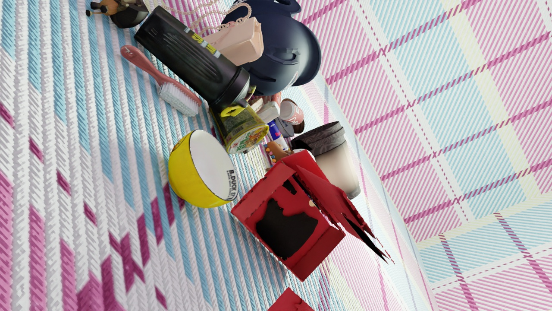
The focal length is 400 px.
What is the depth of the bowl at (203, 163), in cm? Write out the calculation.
Opposite edges: (201, 129), (201, 208)
True size across the view ≈ 11.6 cm
Size in the image = 208 - 129 = 79 px
Depth = focal length × true size / size in the image = 400 × 11.6 / 79 = 58.7 cm
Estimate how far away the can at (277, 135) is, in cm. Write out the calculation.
Opposite edges: (269, 122), (286, 150)
True size across the view ≈ 9.1 cm
Size in the image = √((286 - 269)² + (150 - 122)²) = 33 px
Depth = focal length × true size / size in the image = 400 × 9.1 / 33 = 110.3 cm
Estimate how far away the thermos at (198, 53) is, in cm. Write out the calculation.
Opposite edges: (142, 23), (247, 106)
True size across the view ≈ 23.7 cm
Size in the image = √((247 - 142)² + (106 - 23)²) = 134 px
Depth = focal length × true size / size in the image = 400 × 23.7 / 134 = 70.7 cm
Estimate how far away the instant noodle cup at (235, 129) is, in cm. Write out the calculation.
Opposite edges: (215, 126), (268, 126)
True size across the view ≈ 10.7 cm
Size in the image = 268 - 215 = 53 px
Depth = focal length × true size / size in the image = 400 × 10.7 / 53 = 80.8 cm
